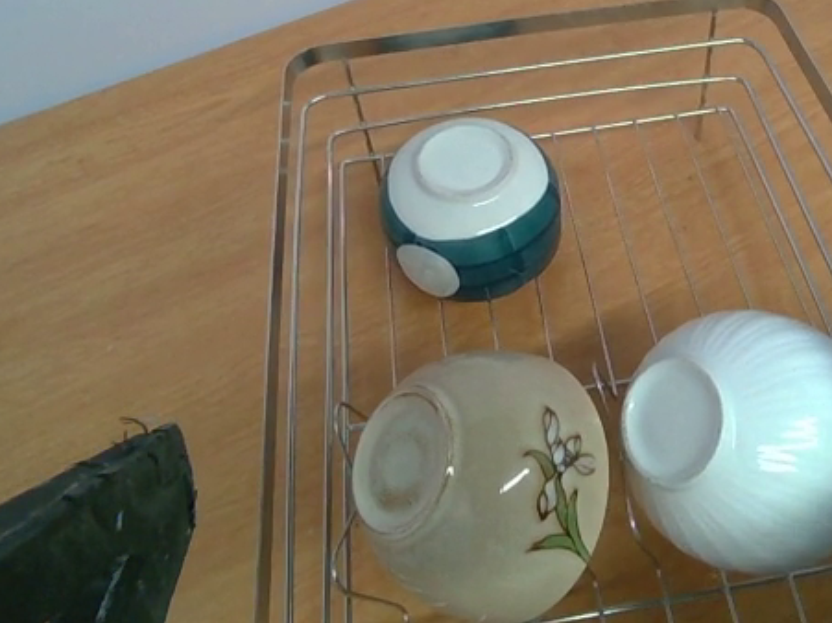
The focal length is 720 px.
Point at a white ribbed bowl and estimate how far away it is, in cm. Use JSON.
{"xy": [751, 439], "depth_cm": 28.1}
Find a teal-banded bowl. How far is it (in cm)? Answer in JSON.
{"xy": [471, 203], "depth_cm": 39.8}
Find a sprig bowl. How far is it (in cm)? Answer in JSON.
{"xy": [478, 507], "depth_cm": 26.7}
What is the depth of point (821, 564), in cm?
36.3
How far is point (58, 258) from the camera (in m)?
0.492
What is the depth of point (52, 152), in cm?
55.0
